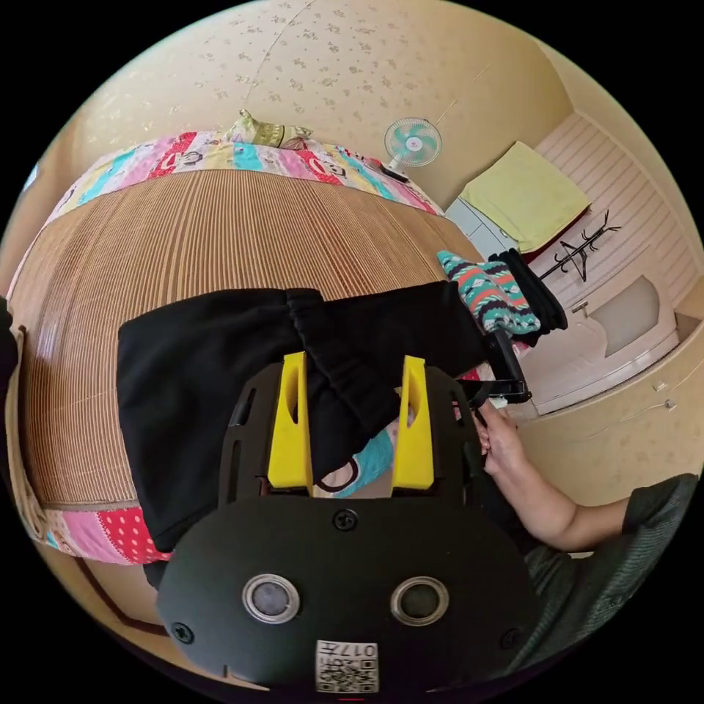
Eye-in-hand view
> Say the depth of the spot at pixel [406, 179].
~129.3 centimetres
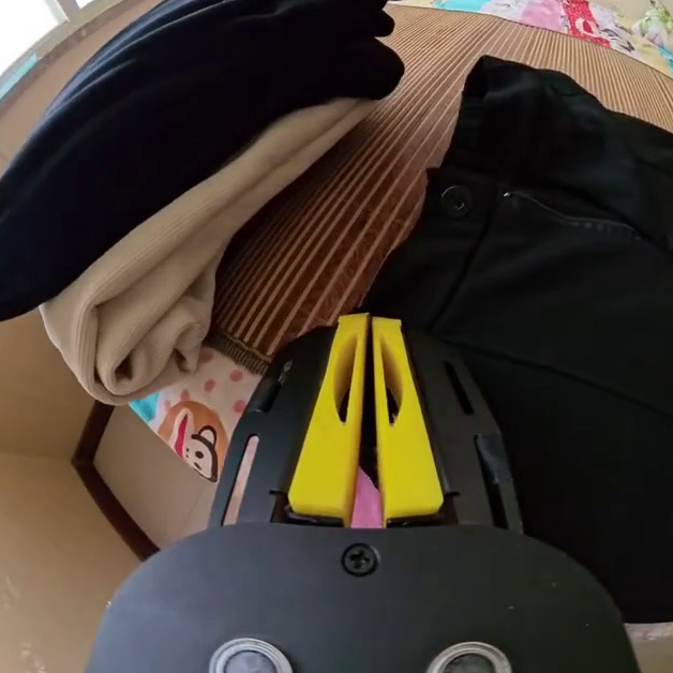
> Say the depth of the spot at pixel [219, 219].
~20.0 centimetres
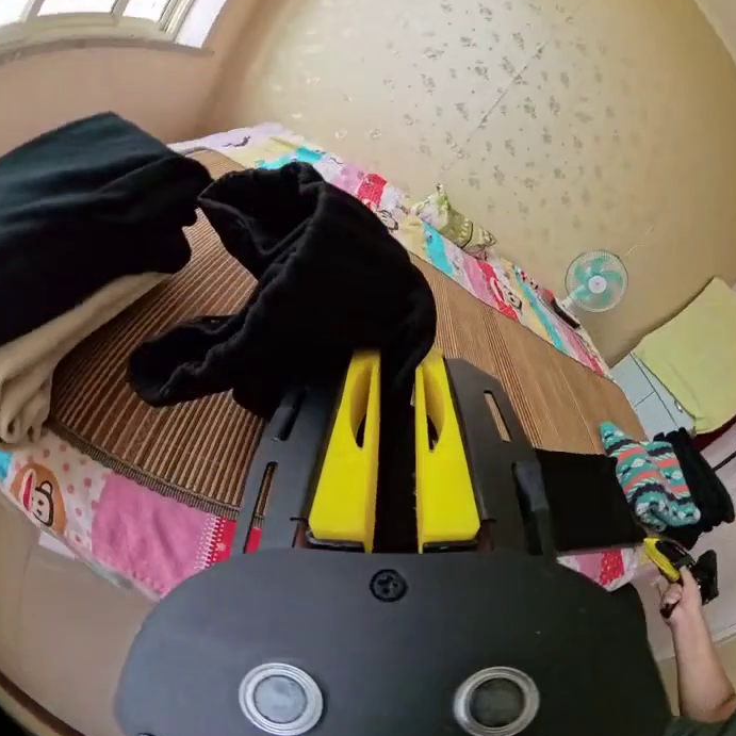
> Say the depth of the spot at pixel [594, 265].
~152.9 centimetres
